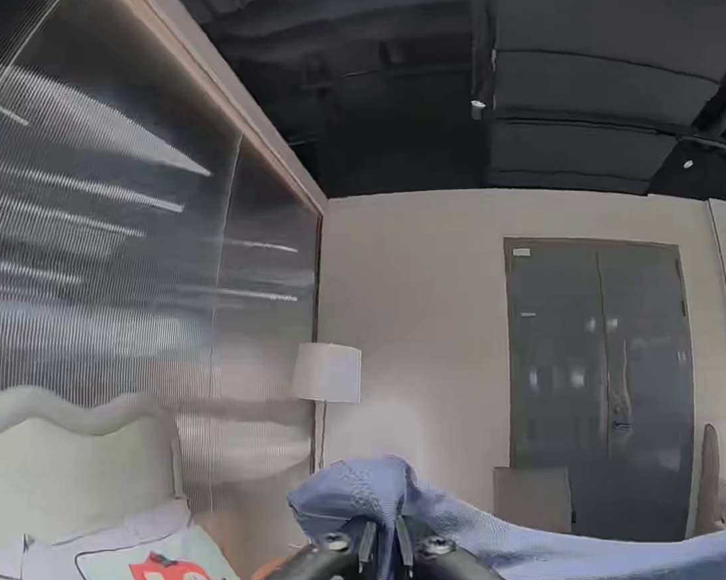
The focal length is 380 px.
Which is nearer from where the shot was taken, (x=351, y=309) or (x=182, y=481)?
(x=182, y=481)

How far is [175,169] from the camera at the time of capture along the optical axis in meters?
1.445

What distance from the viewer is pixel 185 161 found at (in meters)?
1.515

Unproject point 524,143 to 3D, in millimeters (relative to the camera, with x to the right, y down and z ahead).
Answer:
(1036, -1016, 2295)

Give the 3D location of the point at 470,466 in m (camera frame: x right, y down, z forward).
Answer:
(0.707, 1.156, 2.249)

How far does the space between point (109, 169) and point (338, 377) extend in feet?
4.604

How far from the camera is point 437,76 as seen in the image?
2.836m

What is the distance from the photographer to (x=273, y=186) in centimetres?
233.7

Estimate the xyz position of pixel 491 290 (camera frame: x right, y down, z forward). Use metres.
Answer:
(0.894, -0.015, 2.579)

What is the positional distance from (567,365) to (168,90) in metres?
2.762

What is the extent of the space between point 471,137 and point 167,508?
10.440ft

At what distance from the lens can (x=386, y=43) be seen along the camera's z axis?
2.542 meters

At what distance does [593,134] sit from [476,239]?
1127 millimetres

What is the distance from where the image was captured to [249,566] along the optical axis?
1.509 m

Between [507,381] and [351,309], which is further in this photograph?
[351,309]

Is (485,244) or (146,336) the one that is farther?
(485,244)

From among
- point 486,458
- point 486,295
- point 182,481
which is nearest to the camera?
point 182,481

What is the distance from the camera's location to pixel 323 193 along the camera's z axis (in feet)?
9.908

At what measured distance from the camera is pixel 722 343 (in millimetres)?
2019

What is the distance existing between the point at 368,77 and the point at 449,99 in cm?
71.1

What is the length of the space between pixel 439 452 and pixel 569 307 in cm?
137.0

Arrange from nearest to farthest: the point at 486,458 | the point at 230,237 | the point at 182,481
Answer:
1. the point at 182,481
2. the point at 230,237
3. the point at 486,458

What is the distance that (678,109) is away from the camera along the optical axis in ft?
5.212
